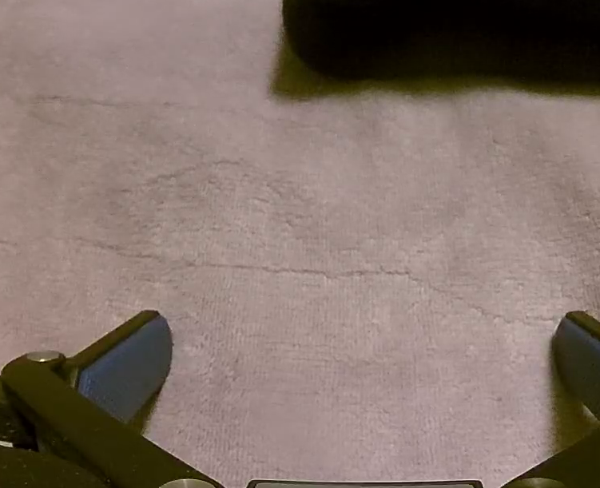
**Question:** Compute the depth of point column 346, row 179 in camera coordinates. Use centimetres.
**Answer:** 16.9

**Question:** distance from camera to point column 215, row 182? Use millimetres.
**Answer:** 171

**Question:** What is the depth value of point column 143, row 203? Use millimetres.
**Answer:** 169

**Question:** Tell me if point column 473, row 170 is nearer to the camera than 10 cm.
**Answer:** Nope.

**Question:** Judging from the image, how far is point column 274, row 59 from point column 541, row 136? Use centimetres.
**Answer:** 9.4

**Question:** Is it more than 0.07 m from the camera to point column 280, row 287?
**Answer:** Yep.

